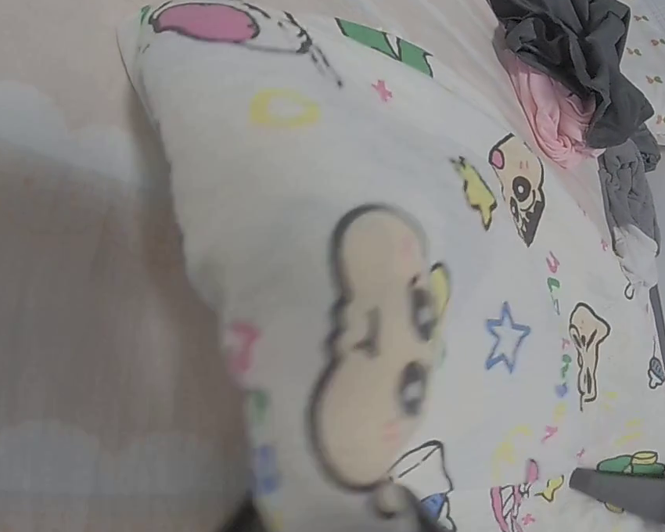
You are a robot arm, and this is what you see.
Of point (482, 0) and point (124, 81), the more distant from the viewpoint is point (482, 0).
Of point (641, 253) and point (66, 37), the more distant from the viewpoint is point (641, 253).
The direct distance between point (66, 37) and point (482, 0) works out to 458 millimetres.
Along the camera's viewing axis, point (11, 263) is 74 millimetres out.
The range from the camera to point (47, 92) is 85 millimetres.
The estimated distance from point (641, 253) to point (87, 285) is 782 millimetres.
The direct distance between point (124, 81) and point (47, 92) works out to 23 millimetres.
